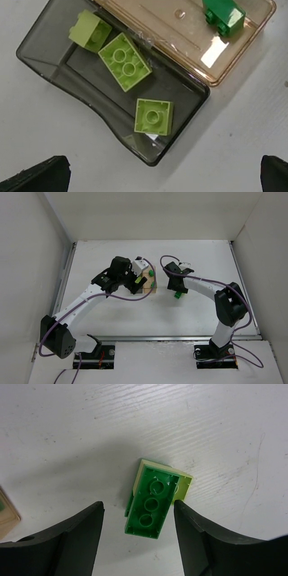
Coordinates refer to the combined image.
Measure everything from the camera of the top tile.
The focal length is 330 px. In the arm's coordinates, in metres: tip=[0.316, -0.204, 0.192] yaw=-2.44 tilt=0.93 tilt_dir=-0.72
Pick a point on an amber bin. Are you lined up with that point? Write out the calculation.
Amber bin: pixel (172, 13)
Going straight down, the gripper lands at: (205, 147)
Gap right in the image ≈ -0.029 m
Gap up in the image ≈ 0.133 m
Image right, in the arm's axes = (cos(yaw), sin(yaw)) = (cos(-2.44), sin(-2.44)) = (-0.764, -0.645)
Image up, in the arm's axes = (-sin(yaw), cos(yaw)) = (0.645, -0.764)
Move = gap right × image right + gap up × image up = -0.029 × (-0.764, -0.645) + 0.133 × (0.645, -0.764) = (0.108, -0.083) m
Target = tip + move = (0.316, -0.204) + (0.108, -0.083) = (0.424, -0.287) m
Distance to move = √(0.108² + (-0.083)²) = 0.136 m
Lined up (within 0.02 m)? 0.136 ≥ 0.02, so no
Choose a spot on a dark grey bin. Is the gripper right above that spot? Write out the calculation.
Dark grey bin: pixel (84, 84)
Going straight down, the gripper lands at: (205, 147)
Gap right in the image ≈ -0.123 m
Gap up in the image ≈ 0.066 m
Image right, in the arm's axes = (cos(yaw), sin(yaw)) = (cos(-2.44), sin(-2.44)) = (-0.764, -0.645)
Image up, in the arm's axes = (-sin(yaw), cos(yaw)) = (0.645, -0.764)
Move = gap right × image right + gap up × image up = -0.123 × (-0.764, -0.645) + 0.066 × (0.645, -0.764) = (0.137, 0.029) m
Target = tip + move = (0.316, -0.204) + (0.137, 0.029) = (0.453, -0.175) m
Distance to move = √(0.137² + 0.029²) = 0.140 m
Lined up (within 0.02 m)? 0.140 ≥ 0.02, so no
